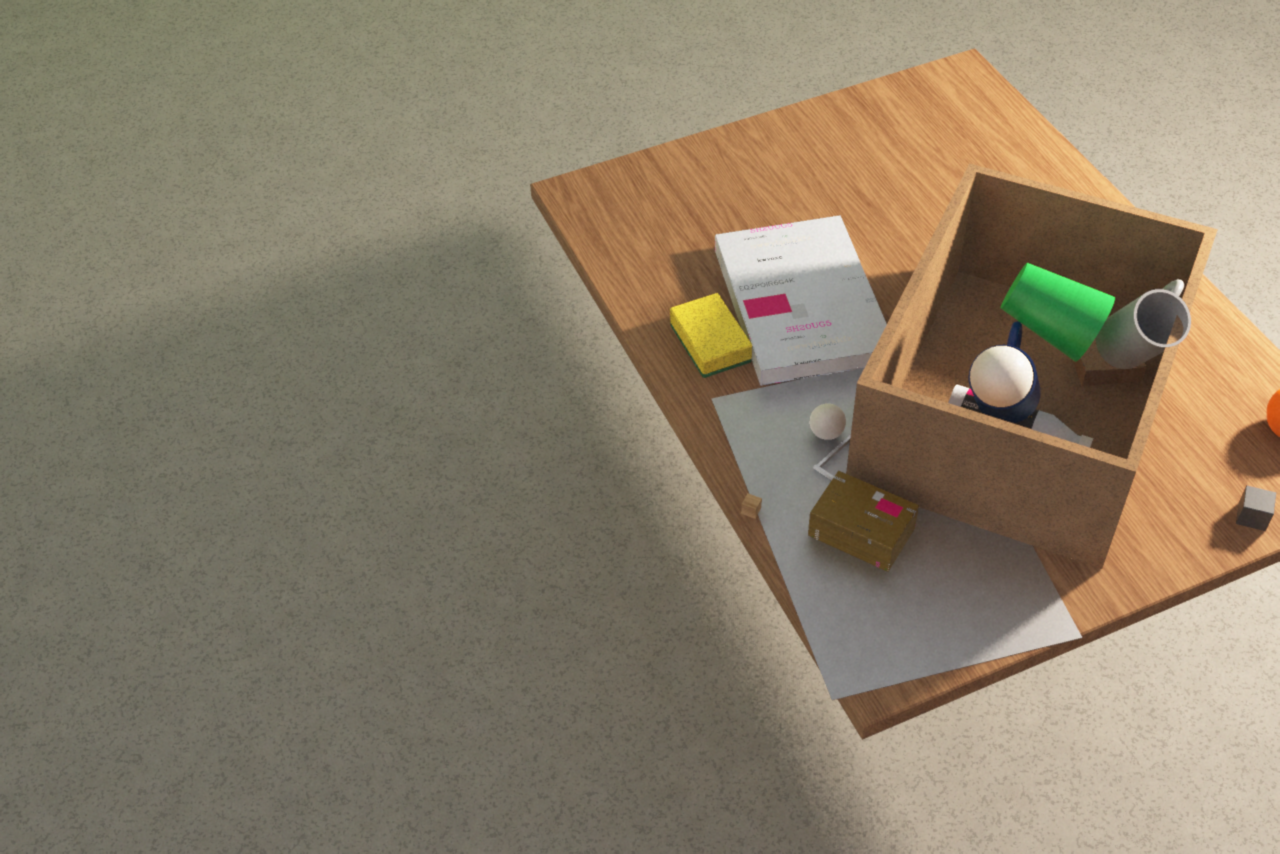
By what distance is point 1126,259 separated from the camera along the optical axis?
1.840 meters

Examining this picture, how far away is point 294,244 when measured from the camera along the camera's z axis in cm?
295.4

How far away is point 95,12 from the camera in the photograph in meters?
3.494

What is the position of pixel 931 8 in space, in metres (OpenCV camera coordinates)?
(0.658, -0.945, 3.412)

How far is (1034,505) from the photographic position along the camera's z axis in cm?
163.8

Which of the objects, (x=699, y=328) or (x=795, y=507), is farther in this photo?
(x=699, y=328)

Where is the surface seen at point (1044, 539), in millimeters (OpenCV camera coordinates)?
(447, 124, 1670)

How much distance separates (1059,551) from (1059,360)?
0.296 metres

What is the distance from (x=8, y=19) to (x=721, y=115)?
5.513 feet

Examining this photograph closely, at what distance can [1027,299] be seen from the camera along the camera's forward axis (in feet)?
5.509

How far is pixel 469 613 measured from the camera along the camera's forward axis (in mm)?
2378

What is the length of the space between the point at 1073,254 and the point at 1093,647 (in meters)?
0.719

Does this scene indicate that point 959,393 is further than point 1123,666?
No

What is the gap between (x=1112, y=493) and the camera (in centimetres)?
157.2

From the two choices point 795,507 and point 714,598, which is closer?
point 795,507

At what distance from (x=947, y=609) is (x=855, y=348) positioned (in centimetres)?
37.3

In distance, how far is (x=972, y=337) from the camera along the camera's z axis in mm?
1894
